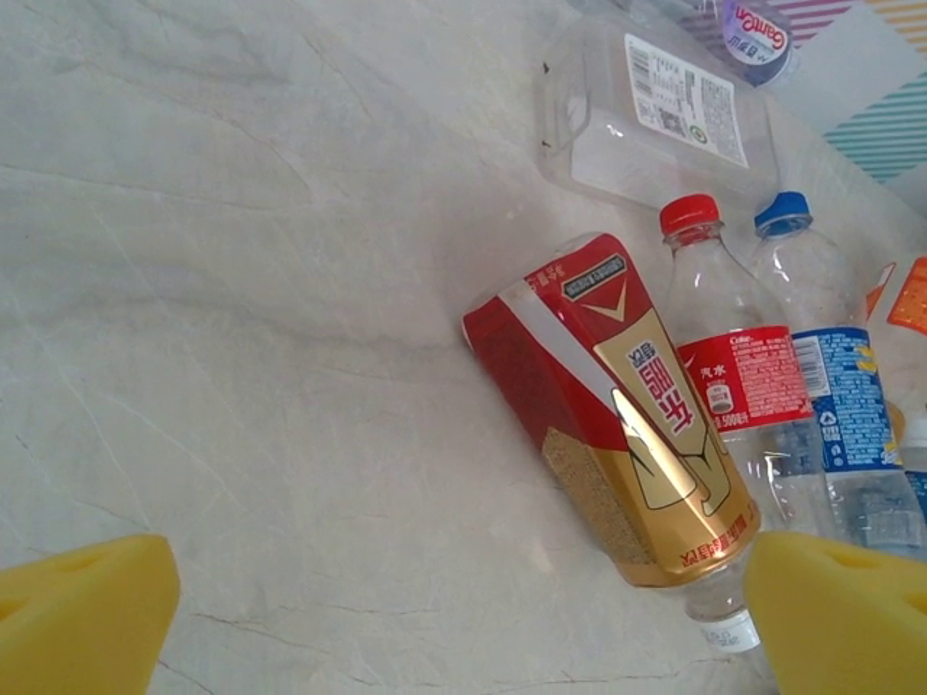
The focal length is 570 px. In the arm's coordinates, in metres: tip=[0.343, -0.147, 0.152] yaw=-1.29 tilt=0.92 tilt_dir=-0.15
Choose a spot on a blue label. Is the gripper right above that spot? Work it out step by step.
Blue label: at (835, 355)
Spot straight below the gripper: (278, 563)
Offset right in the picture ≈ 0.266 m
Offset up in the picture ≈ 0.101 m
Picture right, in the arm's axes = (cos(yaw), sin(yaw)) = (cos(-1.29), sin(-1.29)) = (0.277, -0.961)
Picture up, in the arm's axes = (-sin(yaw), cos(yaw)) = (0.961, 0.277)
Move = offset right * picture right + offset up * picture up = 0.266 * (0.277, -0.961) + 0.101 * (0.961, 0.277) = (0.171, -0.228) m
Target = tip + move = (0.343, -0.147) + (0.171, -0.228) = (0.514, -0.375) m
Length of the move = sqrt(0.171^2 + (-0.228)^2) = 0.285 m
Lined up (within 0.02 m)? 0.285 >= 0.02, so no
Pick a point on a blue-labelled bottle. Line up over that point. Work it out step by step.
Blue-labelled bottle: at (800, 264)
Spot straight below the gripper: (278, 563)
Offset right in the picture ≈ 0.278 m
Offset up in the picture ≈ 0.166 m
Picture right, in the arm's axes = (cos(yaw), sin(yaw)) = (cos(-1.29), sin(-1.29)) = (0.277, -0.961)
Picture up, in the arm's axes = (-sin(yaw), cos(yaw)) = (0.961, 0.277)
Move = offset right * picture right + offset up * picture up = 0.278 * (0.277, -0.961) + 0.166 * (0.961, 0.277) = (0.237, -0.221) m
Target = tip + move = (0.343, -0.147) + (0.237, -0.221) = (0.580, -0.368) m
Length of the move = sqrt(0.237^2 + (-0.221)^2) = 0.324 m
Lined up before the move (within 0.02 m)? 0.324 >= 0.02, so no
